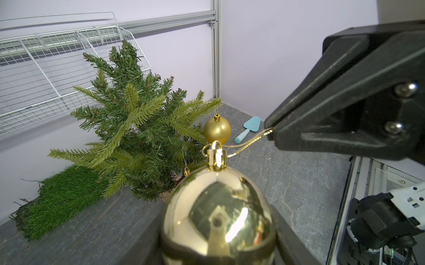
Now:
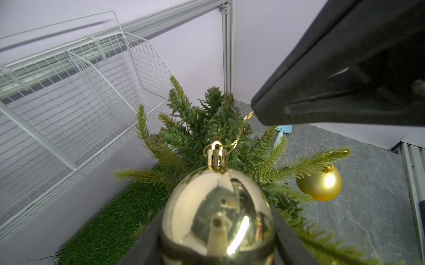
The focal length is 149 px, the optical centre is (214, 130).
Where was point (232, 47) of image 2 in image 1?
[219, 56]
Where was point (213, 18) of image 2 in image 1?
[202, 31]
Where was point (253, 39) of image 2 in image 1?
[234, 50]
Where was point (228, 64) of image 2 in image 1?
[216, 70]
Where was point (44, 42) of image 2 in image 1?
[64, 25]
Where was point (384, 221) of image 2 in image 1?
[311, 208]
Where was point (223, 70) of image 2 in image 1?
[212, 75]
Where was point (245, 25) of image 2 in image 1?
[228, 38]
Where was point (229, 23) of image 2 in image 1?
[217, 36]
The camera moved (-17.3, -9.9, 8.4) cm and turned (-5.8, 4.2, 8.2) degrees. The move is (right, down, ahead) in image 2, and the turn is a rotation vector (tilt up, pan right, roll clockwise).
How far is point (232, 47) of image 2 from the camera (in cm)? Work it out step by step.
In image 1: (219, 56)
Lens distortion: small, but non-square pixels can throw off triangulation
Depth by eye ≈ 68.1 cm
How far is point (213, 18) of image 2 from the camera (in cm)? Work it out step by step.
In image 1: (202, 31)
Lens distortion: small, but non-square pixels can throw off triangulation
Depth by eye ≈ 57.4 cm
